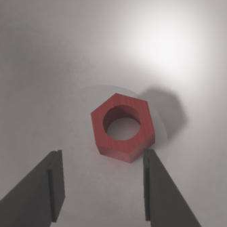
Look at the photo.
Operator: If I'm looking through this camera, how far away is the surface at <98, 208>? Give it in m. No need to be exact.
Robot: The surface at <98, 208> sits about 0.19 meters away.
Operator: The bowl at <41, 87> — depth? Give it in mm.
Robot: Somewhere near 225 millimeters.
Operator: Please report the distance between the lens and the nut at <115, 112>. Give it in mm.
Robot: Somewhere near 205 millimeters.
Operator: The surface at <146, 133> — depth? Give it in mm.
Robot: Maybe 189 millimeters.
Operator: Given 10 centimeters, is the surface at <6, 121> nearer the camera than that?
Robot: no
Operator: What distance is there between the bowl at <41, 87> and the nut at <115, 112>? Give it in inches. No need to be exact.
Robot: It's about 2 inches.
